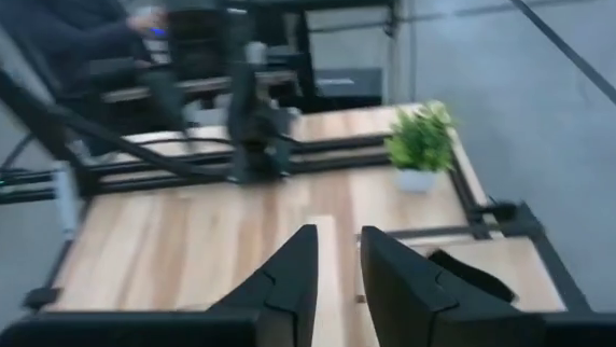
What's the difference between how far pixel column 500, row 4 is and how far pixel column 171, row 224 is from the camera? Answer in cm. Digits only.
189.5
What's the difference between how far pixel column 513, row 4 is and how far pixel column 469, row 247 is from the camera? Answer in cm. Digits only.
213.6
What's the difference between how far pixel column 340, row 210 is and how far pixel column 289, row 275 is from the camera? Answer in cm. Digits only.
55.9
